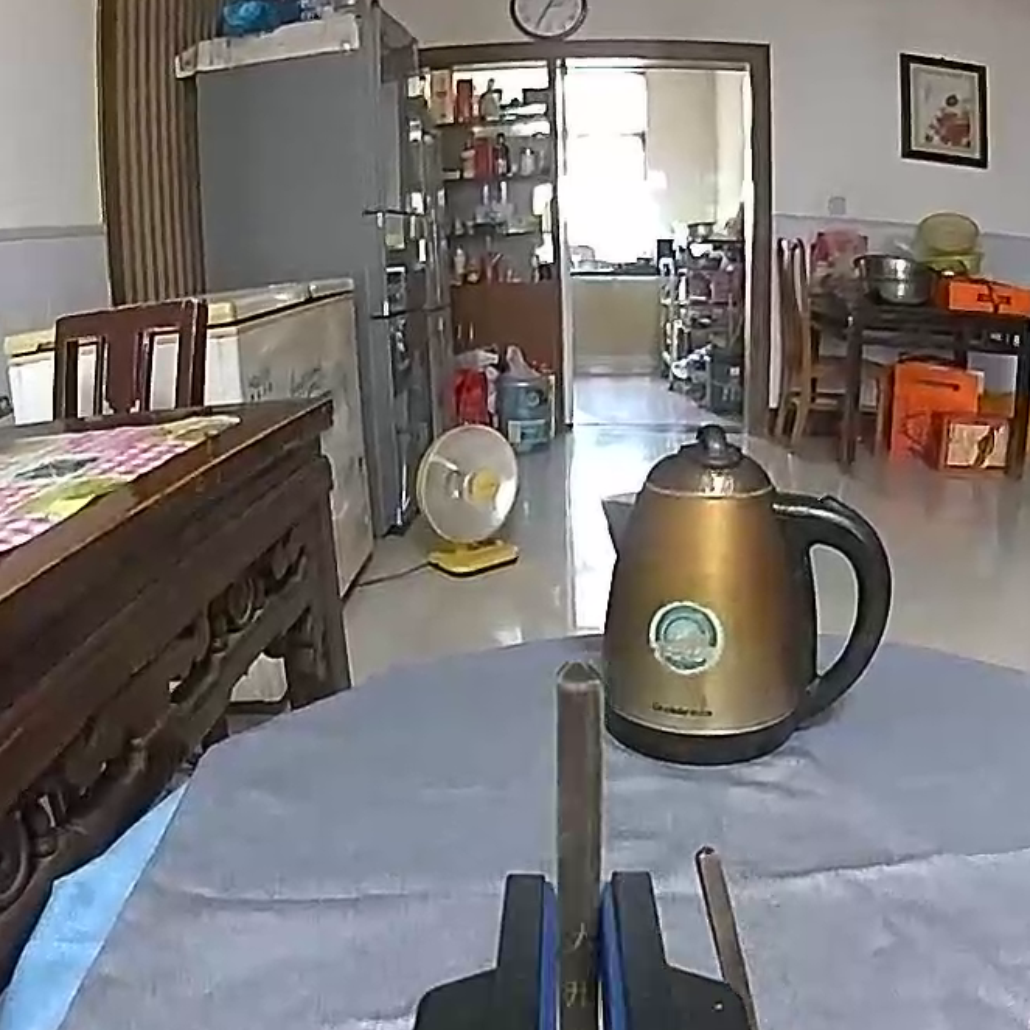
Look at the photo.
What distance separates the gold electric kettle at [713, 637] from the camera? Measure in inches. 26.1 inches
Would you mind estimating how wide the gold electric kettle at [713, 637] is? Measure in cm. 20.6 centimeters
